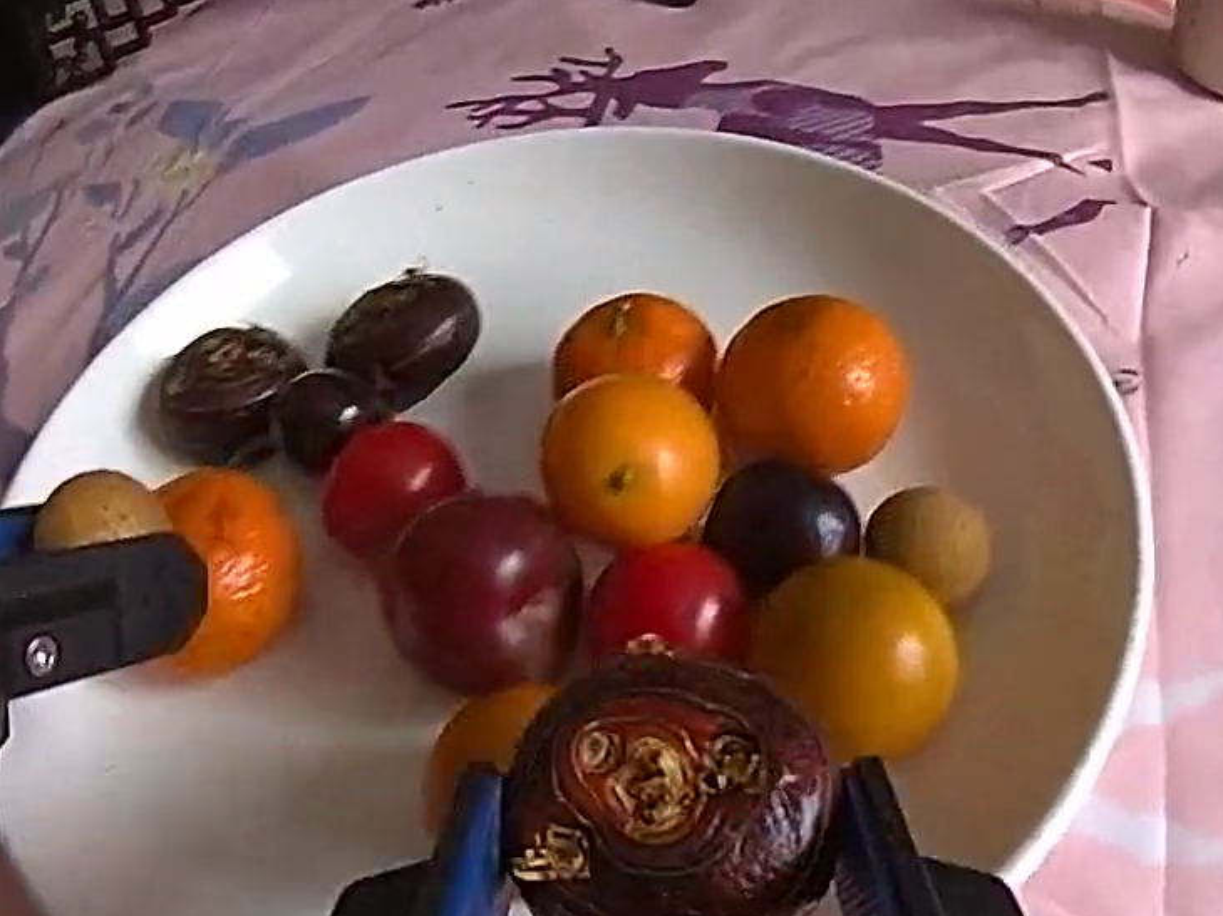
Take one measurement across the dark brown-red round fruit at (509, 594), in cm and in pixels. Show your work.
True size: about 3.9 cm
Edge pixels: (381, 594), (580, 594)
Apparent size = 580 - 381 = 199 px
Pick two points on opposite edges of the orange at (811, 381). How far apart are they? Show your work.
True size: about 4.0 cm
Edge pixels: (721, 361), (905, 403)
Apparent size = sqrt((905 - 721)^2 + (403 - 361)^2) = 189 px
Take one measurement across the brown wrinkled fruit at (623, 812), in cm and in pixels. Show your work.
True size: about 3.6 cm
Edge pixels: (505, 800), (829, 833)
Apparent size = sqrt((829 - 505)^2 + (833 - 800)^2) = 326 px
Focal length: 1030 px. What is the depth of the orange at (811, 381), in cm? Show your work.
Depth = focal length * true size / apparent size = 1030 * 4.0 / 189 = 21.8 cm
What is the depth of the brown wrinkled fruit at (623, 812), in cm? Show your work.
Depth = focal length * true size / apparent size = 1030 * 3.6 / 326 = 11.4 cm
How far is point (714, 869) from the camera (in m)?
0.107
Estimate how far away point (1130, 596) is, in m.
0.172
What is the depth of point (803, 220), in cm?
26.7
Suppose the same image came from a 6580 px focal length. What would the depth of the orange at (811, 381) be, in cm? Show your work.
Depth = focal length * true size / apparent size = 6580 * 4.0 / 189 = 139.3 cm
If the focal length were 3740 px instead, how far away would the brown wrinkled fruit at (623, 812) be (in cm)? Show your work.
Depth = focal length * true size / apparent size = 3740 * 3.6 / 326 = 41.3 cm
